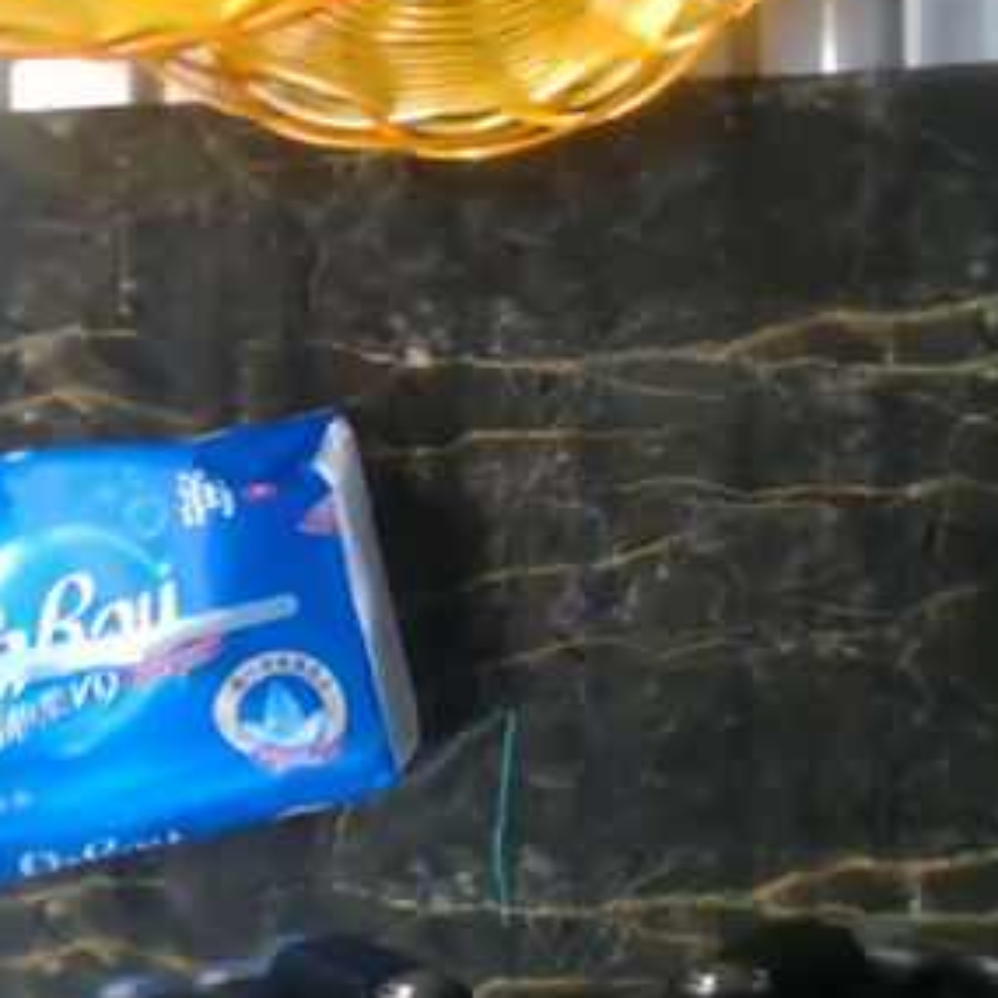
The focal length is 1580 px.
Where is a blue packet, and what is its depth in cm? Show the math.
Position in the image: (82, 632)
Edges: (40, 454), (129, 847)
Size in the image = √((129 − 40)² + (847 − 454)²) = 403 px
True size ≈ 9.9 cm
Depth = focal length × true size ÷ size in the image = 1580 × 9.9 ÷ 403 = 38.8 cm
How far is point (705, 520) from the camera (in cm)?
42.7
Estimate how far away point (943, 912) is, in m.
0.427
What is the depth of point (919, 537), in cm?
42.8
